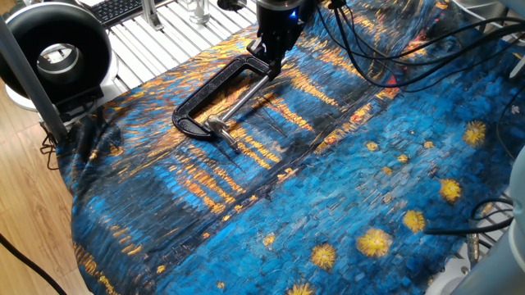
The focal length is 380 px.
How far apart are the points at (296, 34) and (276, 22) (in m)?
0.097
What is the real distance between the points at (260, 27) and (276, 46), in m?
0.050
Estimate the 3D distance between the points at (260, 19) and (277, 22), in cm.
3.3
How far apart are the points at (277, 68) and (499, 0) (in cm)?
43.3
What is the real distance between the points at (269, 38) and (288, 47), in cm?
6.9
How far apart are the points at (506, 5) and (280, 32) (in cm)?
38.0
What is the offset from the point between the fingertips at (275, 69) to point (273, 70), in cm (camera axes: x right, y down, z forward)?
-0.4, 0.6, -1.4
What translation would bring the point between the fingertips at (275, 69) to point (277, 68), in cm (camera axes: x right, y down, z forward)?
0.4, 0.2, -1.8
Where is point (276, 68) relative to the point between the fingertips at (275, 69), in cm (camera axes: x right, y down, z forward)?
0.3, 0.2, -2.0
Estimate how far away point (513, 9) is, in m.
0.366
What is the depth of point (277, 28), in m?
0.642
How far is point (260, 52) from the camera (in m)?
0.681
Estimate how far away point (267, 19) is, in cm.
63.3
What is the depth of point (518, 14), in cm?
36.6
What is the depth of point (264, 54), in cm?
69.4
